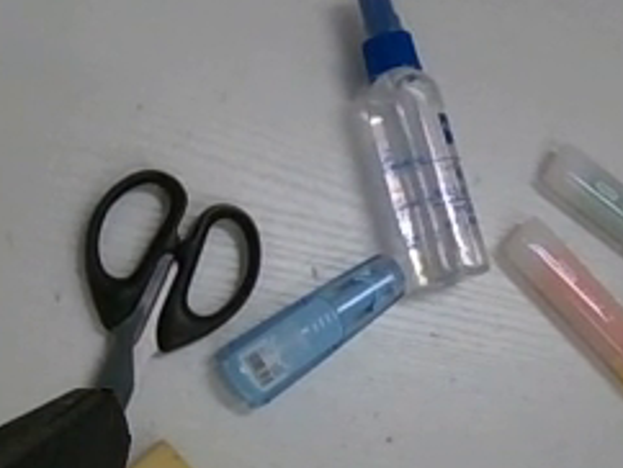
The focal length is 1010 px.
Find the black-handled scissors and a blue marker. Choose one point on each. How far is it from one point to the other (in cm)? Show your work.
Black-handled scissors: pixel (163, 266), depth ≈ 37.2 cm
Blue marker: pixel (307, 333), depth ≈ 38.4 cm
Difference across the image ≈ 5.7 cm
Depth difference = 38.4 - 37.2 = 1.2 cm
Distance = √(difference across the image² + depth difference²) = √(5.7² + 1.2²) = 5.8 cm
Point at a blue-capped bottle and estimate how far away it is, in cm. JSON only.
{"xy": [418, 158], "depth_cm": 40.7}
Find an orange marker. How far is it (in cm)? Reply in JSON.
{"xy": [598, 322], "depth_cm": 44.9}
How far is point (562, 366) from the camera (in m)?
0.450
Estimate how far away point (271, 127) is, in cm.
40.6
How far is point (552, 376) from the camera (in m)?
0.446
